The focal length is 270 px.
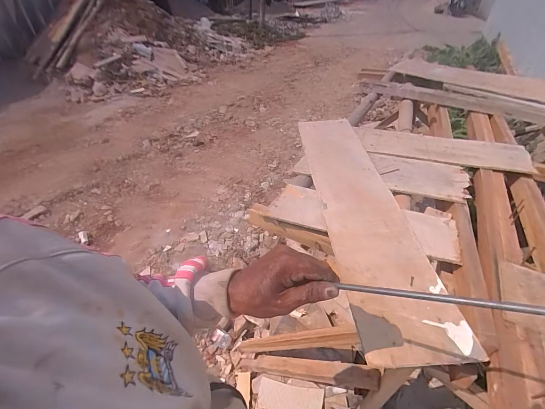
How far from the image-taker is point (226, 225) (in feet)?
6.791

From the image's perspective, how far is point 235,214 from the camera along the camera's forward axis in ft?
7.111

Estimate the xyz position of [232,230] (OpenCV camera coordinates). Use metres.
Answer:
(-0.305, 0.194, 2.024)

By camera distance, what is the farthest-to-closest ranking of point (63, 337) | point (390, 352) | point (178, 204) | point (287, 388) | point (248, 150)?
1. point (248, 150)
2. point (178, 204)
3. point (287, 388)
4. point (390, 352)
5. point (63, 337)

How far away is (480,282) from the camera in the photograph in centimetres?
55.8

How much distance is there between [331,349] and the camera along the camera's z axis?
4.189 feet

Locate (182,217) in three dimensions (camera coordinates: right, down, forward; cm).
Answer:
(-71.9, 10.7, 212.8)

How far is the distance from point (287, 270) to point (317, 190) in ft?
1.703

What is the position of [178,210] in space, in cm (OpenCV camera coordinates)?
(-77.9, 4.9, 221.3)

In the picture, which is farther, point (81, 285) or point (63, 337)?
point (81, 285)

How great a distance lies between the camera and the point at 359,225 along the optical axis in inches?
26.37

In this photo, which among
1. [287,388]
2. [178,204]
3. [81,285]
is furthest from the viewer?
[178,204]

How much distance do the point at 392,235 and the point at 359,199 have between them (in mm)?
142

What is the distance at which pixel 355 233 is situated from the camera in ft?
2.138

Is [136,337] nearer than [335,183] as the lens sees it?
Yes

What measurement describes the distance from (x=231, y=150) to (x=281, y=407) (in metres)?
2.256

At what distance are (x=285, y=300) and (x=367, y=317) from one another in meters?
0.270

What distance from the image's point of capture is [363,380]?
926 millimetres

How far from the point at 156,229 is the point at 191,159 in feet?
3.005

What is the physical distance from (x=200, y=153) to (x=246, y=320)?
183.9cm

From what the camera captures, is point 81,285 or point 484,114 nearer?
point 81,285

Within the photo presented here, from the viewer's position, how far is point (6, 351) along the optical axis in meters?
0.145

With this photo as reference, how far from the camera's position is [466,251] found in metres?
0.623
